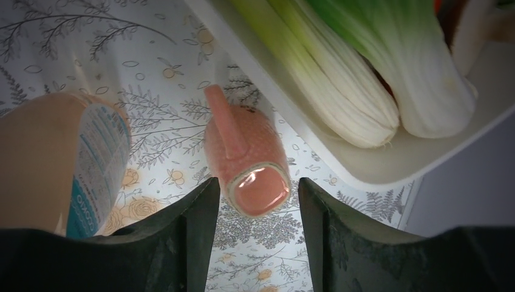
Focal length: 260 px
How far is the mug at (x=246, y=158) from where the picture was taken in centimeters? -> 17.4 cm
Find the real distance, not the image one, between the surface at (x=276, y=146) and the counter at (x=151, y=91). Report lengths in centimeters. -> 11.5 cm
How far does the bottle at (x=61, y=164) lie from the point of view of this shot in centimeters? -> 12.4 cm
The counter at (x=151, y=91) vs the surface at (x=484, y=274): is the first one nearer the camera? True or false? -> false
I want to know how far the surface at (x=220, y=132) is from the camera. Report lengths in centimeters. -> 18.2 cm
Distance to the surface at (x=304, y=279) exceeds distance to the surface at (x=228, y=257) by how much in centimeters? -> 5.7 cm
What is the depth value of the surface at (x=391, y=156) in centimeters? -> 23.4 cm
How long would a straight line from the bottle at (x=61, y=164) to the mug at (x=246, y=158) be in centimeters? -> 9.9 cm
